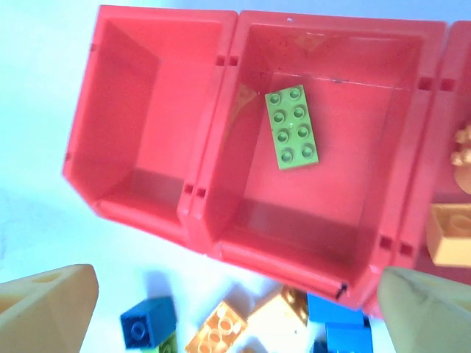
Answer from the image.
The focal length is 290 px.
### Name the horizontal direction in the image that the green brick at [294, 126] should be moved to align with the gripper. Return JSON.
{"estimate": "left"}

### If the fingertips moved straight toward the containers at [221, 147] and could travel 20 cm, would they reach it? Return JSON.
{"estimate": true}

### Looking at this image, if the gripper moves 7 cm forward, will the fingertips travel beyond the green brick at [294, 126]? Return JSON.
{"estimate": false}

